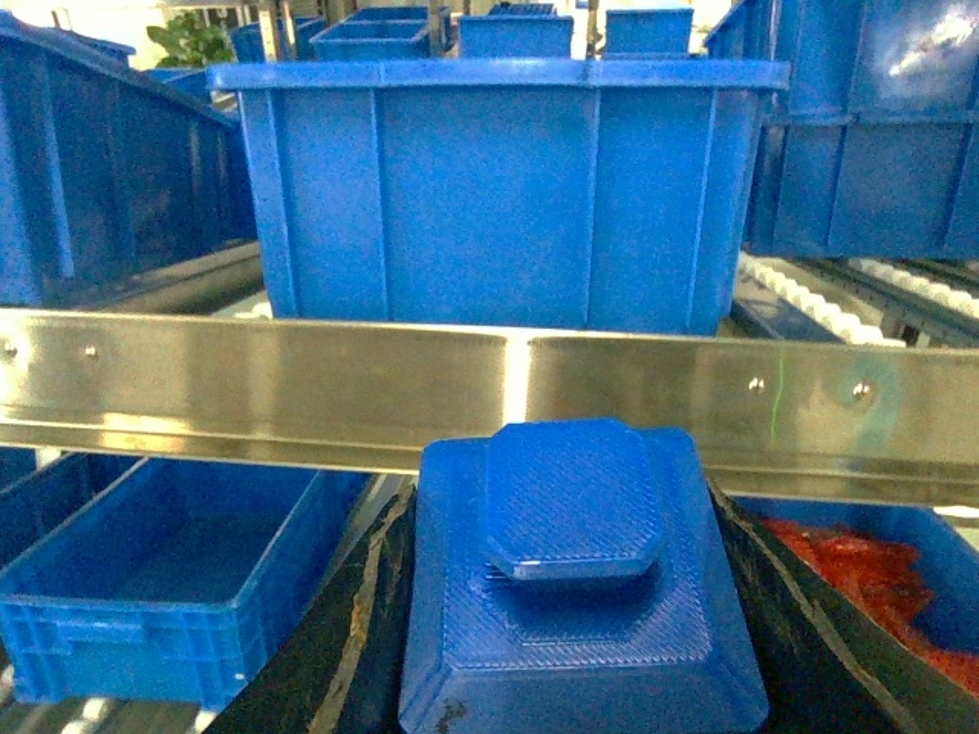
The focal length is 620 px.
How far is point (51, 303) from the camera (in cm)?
41.2
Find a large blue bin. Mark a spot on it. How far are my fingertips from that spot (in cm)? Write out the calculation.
Where the fingertips would meet: pixel (558, 520), depth ≈ 10.0 cm
Large blue bin: pixel (508, 205), depth ≈ 38.4 cm
Ahead = object depth - fingertip depth = 38.4 - 10.0 = 28.4 cm
Right of the fingertips ≈ -0.6 cm
Down from the fingertips ≈ -13.2 cm
Total distance = √(ahead² + right² + down²) = √(28.4² + (-0.6)² + (-13.2)²) = 31.3 cm
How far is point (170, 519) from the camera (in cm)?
106.4
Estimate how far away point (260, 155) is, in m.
0.395
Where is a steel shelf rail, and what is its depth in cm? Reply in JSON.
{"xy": [133, 383], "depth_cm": 39.3}
